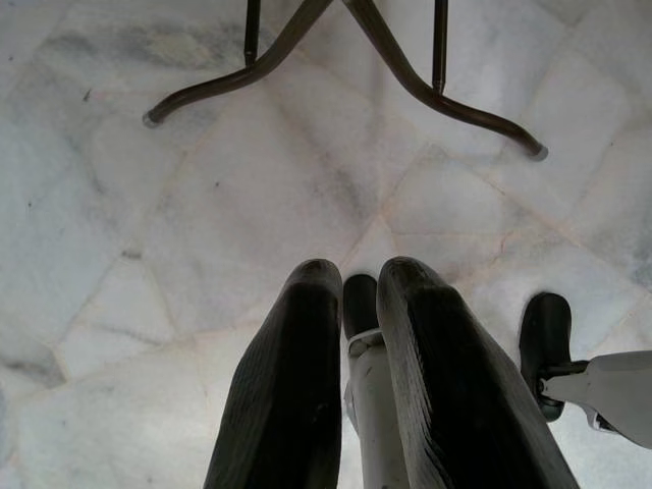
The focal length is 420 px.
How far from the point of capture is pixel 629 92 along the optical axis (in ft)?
2.209

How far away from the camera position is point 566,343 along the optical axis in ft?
2.042

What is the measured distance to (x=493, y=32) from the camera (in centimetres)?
67.8

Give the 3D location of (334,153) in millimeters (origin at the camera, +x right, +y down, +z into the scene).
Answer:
(9, -147, 677)

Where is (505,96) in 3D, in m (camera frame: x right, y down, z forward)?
(0.291, -0.241, 0.676)

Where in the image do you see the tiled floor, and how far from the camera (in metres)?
(154,225), 0.680 metres

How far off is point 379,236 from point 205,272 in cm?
29.0

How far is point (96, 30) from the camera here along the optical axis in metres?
0.693

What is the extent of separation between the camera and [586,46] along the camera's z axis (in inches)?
26.60

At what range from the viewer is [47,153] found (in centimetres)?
69.4

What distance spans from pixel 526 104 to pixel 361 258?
37.3 centimetres

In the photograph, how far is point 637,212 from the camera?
0.671 m

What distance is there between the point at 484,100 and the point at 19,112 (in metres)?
0.785

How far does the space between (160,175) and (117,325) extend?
0.841 feet

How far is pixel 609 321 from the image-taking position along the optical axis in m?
0.667
